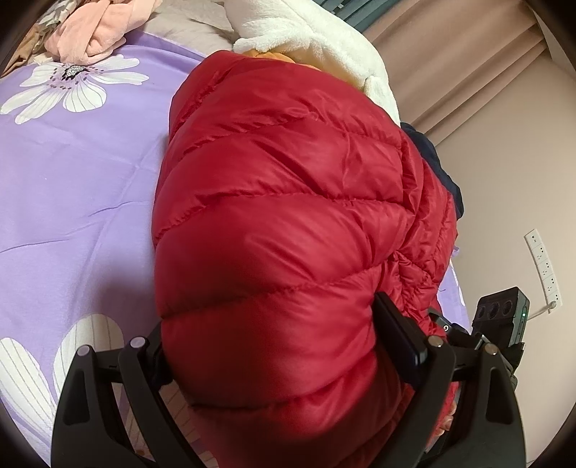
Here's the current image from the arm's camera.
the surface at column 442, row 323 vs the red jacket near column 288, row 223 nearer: red jacket near column 288, row 223
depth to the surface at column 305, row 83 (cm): 8.6
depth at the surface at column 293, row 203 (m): 0.076
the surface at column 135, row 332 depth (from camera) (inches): 4.2
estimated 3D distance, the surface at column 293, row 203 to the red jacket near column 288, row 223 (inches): 0.3
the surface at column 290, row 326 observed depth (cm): 6.7
